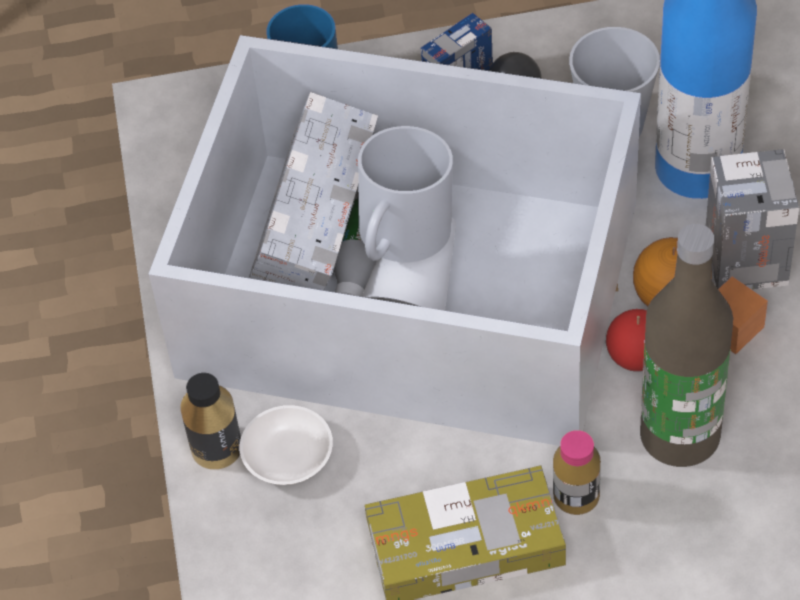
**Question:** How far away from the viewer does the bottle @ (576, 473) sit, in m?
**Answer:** 2.00 m

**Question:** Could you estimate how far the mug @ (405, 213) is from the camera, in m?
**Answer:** 2.05 m

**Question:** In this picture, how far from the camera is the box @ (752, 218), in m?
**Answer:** 2.10 m

